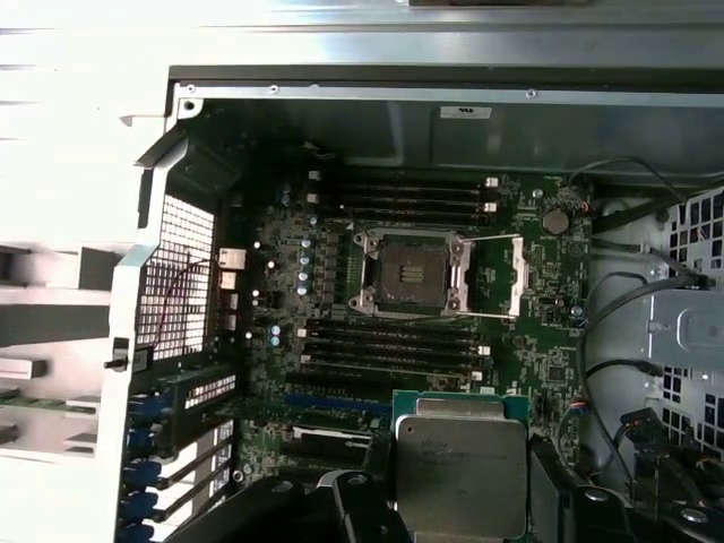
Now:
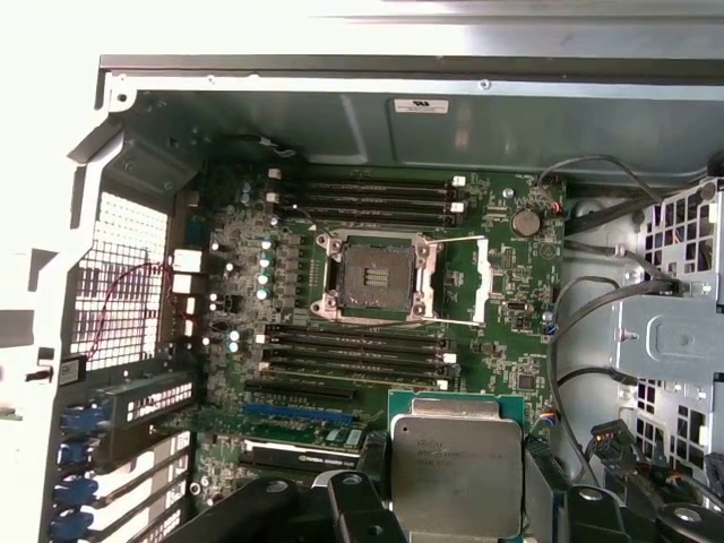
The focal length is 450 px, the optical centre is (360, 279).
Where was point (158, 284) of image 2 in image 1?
[207, 280]
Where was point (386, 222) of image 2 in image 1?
[420, 221]
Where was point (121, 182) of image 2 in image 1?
[180, 185]
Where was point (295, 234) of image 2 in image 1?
[333, 233]
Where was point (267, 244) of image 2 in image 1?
[307, 243]
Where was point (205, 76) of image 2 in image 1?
[268, 86]
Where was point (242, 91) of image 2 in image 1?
[301, 99]
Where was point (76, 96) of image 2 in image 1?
[146, 105]
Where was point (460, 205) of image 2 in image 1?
[493, 205]
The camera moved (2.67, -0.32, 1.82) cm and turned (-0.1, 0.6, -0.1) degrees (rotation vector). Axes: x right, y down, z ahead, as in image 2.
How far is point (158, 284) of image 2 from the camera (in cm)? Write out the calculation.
Match in image 1: (207, 280)
Lens distortion: small
Corrected for the turn = (207, 280) rotated by (0.1, -0.6, 0.1) degrees = (202, 279)
Disparity in x = 202 - 158 = 44 px
Pixels from centre = 202 - 360 = -158 px
Depth = (focal length * move right - pixels from centre * move ahead) / disparity = (450 * 2.67 - (-158) * 1.82) / 44 = (1201.5 - (-287.56)) / 44 = 1489.06 / 44 = 33.8 cm
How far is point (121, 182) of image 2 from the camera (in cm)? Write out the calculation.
Match in image 1: (180, 185)
Lens distortion: small
Corrected for the turn = (180, 185) rotated by (0.1, -0.6, 0.1) degrees = (175, 183)
Disparity in x = 175 - 121 = 54 px
Pixels from centre = 175 - 360 = -185 px
Depth = (focal length * move right - pixels from centre * move ahead) / disparity = (450 * 2.67 - (-185) * 1.82) / 54 = (1201.5 - (-336.7)) / 54 = 1538.2 / 54 = 28.5 cm
